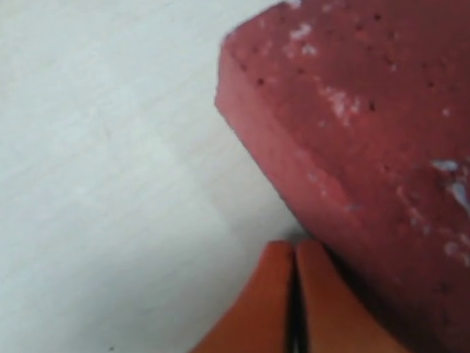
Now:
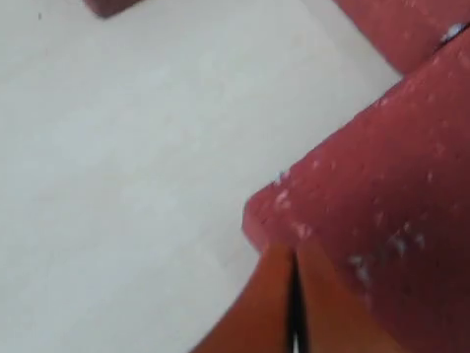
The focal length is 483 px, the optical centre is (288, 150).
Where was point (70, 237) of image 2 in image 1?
out of view
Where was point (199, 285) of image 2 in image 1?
[143, 178]
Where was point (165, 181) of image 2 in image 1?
[86, 0]
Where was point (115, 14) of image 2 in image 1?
out of view
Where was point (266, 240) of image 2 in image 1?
[269, 99]
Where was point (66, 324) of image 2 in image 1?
out of view
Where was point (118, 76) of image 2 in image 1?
out of view
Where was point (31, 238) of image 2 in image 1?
out of view
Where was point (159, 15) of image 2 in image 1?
out of view
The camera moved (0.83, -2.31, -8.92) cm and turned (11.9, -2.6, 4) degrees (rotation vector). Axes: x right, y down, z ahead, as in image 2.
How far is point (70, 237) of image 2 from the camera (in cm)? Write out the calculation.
Same point in image 1: out of view, so can't triangulate
Depth: about 21.5 cm
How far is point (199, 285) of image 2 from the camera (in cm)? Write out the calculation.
Same point in image 1: (143, 178)
Lens distortion: small
With the camera's turn undone = (143, 178) rotated by (-11.9, 2.6, -4) degrees = (168, 290)
Parallax in x = 168 - 199 = -31 px
Pixels from centre = 168 - 288 = -120 px
Depth = (focal length * move right - pixels from centre * move ahead) / parallax = (483 * 0.83 - (-120) * (-8.92)) / (-31) = (400.89 - 1070.4) / (-31) = -669.51 / (-31) = 21.6 cm
